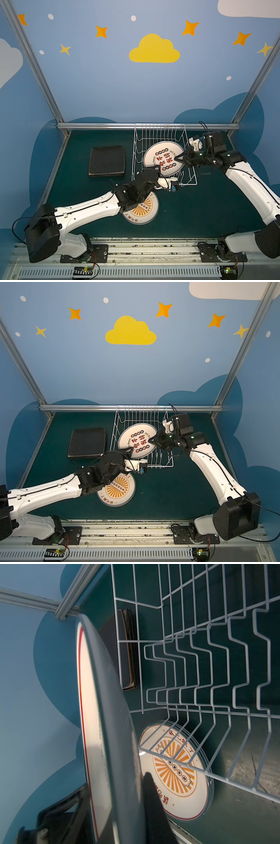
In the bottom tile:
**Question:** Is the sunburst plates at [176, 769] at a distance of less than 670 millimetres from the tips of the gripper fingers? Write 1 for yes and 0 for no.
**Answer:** 1

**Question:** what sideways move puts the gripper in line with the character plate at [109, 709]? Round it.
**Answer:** left: 0.01 metres

